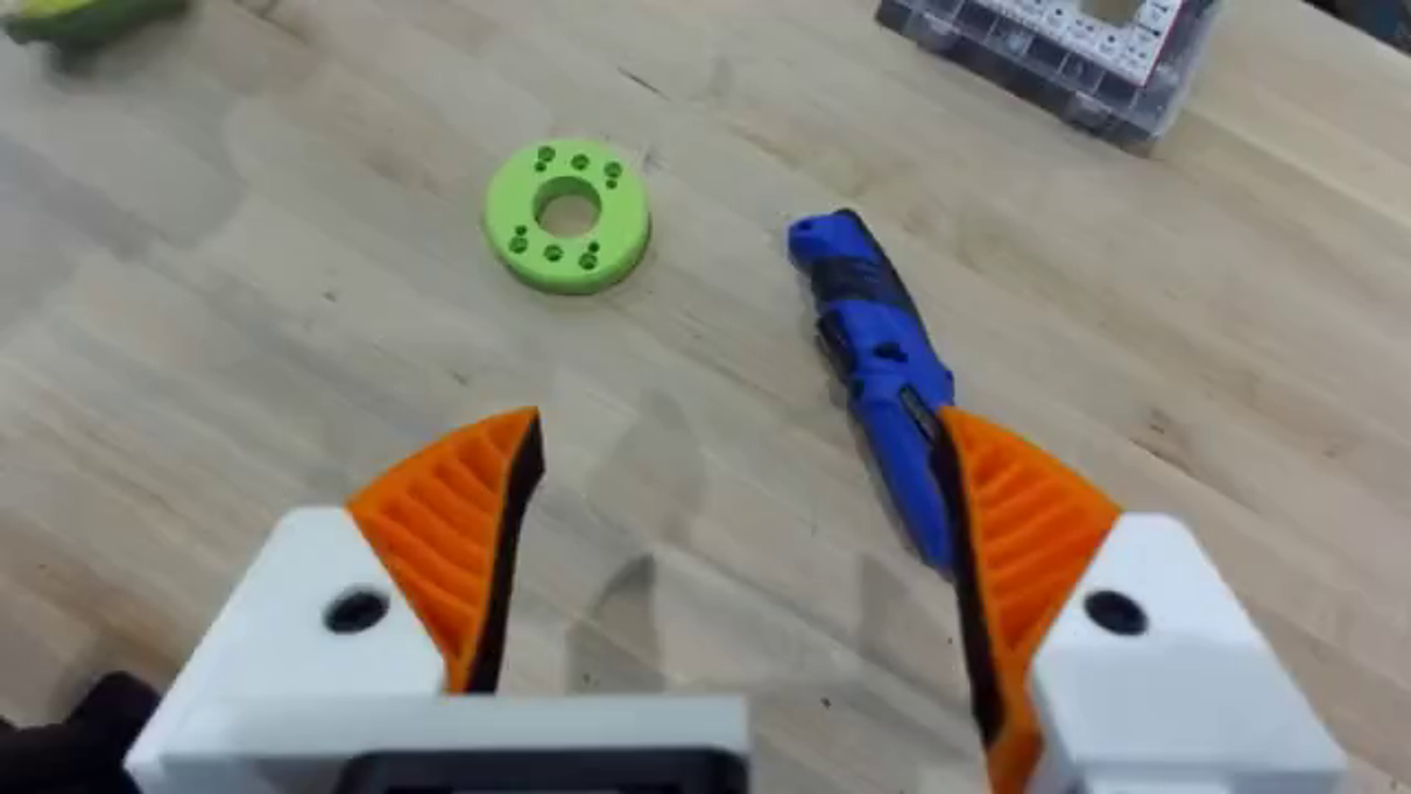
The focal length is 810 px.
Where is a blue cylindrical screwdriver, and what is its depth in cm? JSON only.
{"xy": [880, 365], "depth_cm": 41.3}
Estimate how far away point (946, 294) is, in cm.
47.2
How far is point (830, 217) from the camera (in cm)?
44.4
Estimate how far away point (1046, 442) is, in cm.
45.2
